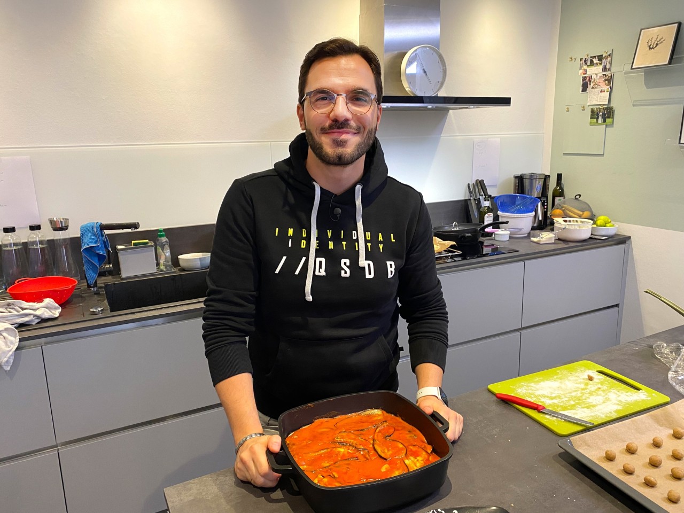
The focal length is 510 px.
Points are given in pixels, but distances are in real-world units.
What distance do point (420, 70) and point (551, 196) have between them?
1.40 m

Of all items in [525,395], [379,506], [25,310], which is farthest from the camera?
[25,310]

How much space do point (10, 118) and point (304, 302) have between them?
5.28ft

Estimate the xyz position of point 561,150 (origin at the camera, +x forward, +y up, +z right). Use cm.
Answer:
(330, 69, 143)

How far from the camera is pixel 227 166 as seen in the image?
2.47 metres

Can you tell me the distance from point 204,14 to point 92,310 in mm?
1395

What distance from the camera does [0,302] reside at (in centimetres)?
181

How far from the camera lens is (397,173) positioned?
115 inches

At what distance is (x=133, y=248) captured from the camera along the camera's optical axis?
7.09 ft

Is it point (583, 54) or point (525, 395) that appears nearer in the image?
point (525, 395)

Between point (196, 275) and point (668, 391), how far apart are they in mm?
1783

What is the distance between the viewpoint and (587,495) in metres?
0.90

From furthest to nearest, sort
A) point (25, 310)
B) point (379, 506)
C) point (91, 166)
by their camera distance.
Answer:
point (91, 166), point (25, 310), point (379, 506)

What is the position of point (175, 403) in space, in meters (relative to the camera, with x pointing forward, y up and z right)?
(1.94, -0.56, -0.64)

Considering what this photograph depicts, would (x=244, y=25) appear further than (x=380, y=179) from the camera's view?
Yes

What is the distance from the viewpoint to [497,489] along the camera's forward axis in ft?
3.00

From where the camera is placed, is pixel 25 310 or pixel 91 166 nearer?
pixel 25 310

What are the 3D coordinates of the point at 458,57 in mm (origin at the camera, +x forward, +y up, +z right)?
(2973, 1167, 684)

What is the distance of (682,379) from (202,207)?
201 centimetres

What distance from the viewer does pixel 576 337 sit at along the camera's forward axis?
9.66ft

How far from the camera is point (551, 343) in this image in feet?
9.36

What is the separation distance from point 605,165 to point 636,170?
0.20 metres

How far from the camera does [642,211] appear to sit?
2.87m
